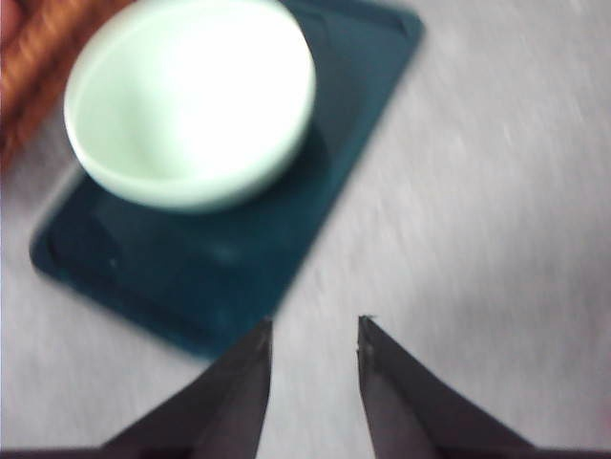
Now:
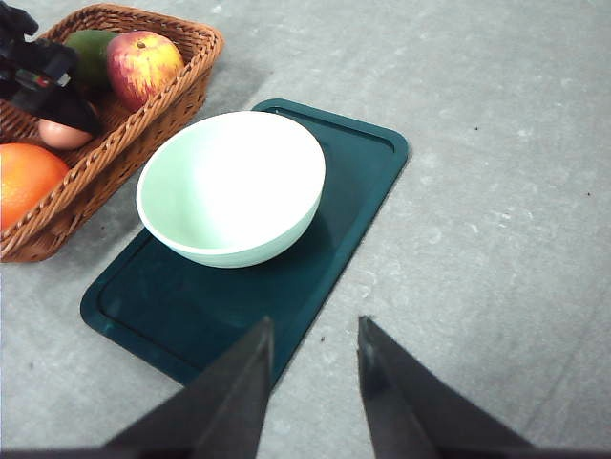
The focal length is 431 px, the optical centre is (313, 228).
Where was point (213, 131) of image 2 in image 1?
[161, 13]
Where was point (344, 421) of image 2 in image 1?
[346, 372]
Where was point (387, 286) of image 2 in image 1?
[394, 209]
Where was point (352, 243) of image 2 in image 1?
[351, 157]
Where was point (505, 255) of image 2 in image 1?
[543, 164]
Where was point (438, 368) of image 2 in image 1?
[457, 308]
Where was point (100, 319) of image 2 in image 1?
[55, 264]
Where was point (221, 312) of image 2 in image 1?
[195, 249]
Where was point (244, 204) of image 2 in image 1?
[214, 111]
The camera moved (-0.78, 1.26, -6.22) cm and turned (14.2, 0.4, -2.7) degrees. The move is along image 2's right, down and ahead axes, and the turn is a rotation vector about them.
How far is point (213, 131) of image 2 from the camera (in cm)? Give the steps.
Match in image 1: (161, 13)
Lens distortion: small
Without the rotation = (161, 13) rotated by (-14.2, -0.4, 2.7) degrees = (178, 127)
Shift in x = 178 - 213 = -35 px
Pixels from centre = 178 - 313 = -135 px
Depth = (focal length · move right - pixels from centre · move ahead) / shift = (431 · (-0.78) - (-135) · (-6.22)) / (-35) = (-336.18 - 839.7) / (-35) = -1175.88 / (-35) = 33.6 cm
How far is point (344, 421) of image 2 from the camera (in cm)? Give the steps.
Match in image 1: (346, 372)
Lens distortion: small
Without the rotation = (346, 372) rotated by (-14.2, -0.4, 2.7) degrees = (337, 506)
Shift in y = 506 - 421 = 85 px
Pixels from centre = 506 - 228 = 278 px
Depth = (focal length · move down - pixels from centre · move ahead) / shift = (431 · 1.26 - 278 · (-6.22)) / 85 = (543.06 - (-1729.16)) / 85 = 2272.22 / 85 = 26.7 cm
